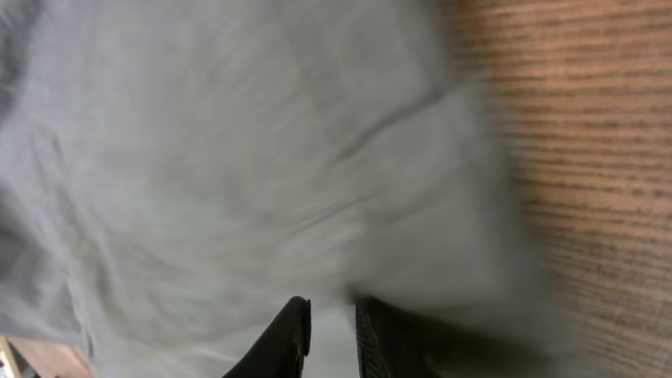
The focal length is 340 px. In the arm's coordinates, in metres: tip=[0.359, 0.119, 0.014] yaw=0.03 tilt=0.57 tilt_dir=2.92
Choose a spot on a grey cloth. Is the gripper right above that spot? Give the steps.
Grey cloth: at (253, 163)
Where the gripper would land: (372, 272)
Offset right in the picture ≈ -0.053 m
Offset up in the picture ≈ 0.032 m
Picture right, in the arm's axes = (cos(yaw), sin(yaw)) = (cos(0.03), sin(0.03)) = (1.000, 0.030)
Picture up, in the arm's axes = (-sin(yaw), cos(yaw)) = (-0.030, 1.000)
Move = offset right × picture right + offset up × picture up = -0.053 × (1.000, 0.030) + 0.032 × (-0.030, 1.000) = (-0.054, 0.030) m
Target = tip + move = (0.359, 0.119) + (-0.054, 0.030) = (0.305, 0.149) m
Length of the move = √((-0.054)² + 0.030²) = 0.062 m
Lined up (within 0.02 m)? 0.062 ≥ 0.02, so no
